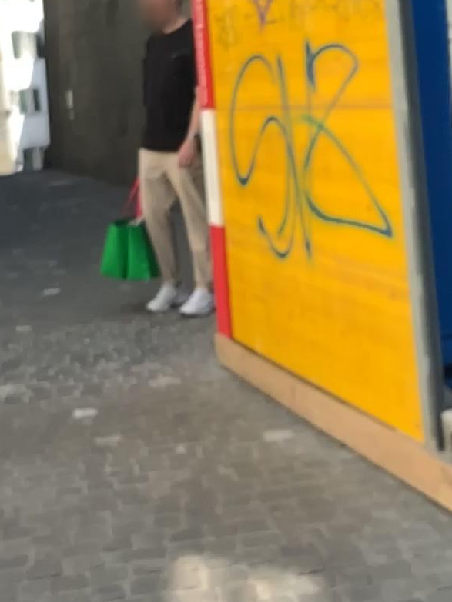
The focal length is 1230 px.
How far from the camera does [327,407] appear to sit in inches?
172

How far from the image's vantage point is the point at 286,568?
3.25 metres

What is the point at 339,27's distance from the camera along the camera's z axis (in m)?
3.85

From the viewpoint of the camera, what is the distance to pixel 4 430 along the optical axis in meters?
4.73

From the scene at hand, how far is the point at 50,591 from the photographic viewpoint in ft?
10.6

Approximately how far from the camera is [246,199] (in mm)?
4904

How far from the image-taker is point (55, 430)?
466 cm
